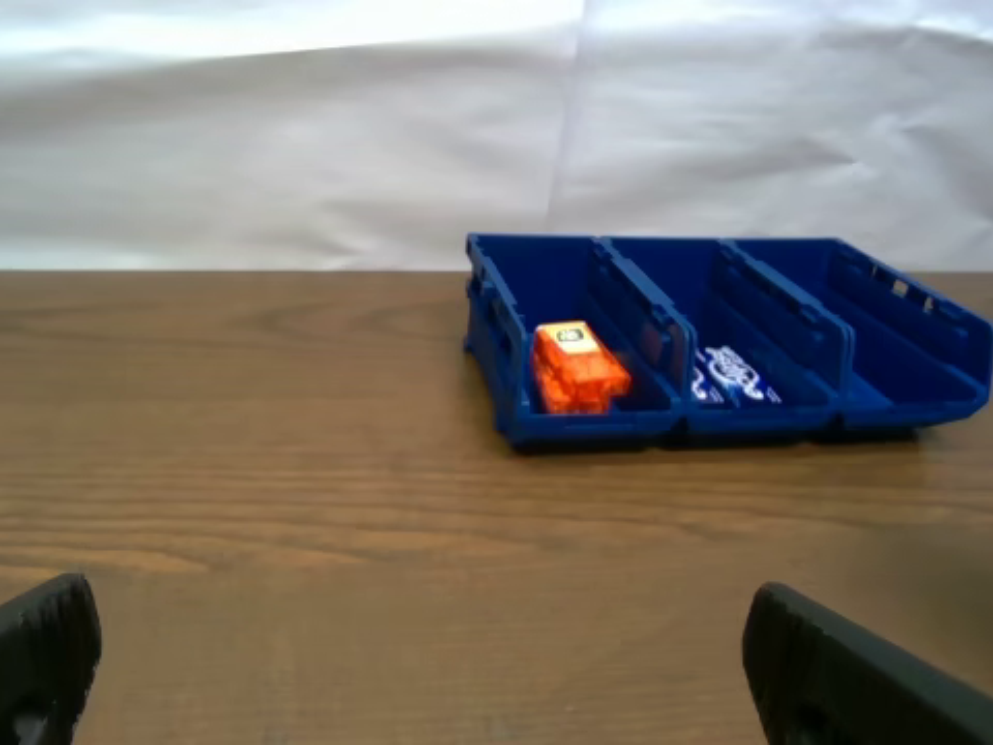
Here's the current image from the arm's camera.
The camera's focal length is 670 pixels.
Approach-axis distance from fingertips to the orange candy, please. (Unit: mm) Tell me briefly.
292 mm in the pointing direction.
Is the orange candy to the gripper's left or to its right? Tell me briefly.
Right for the orange candy.
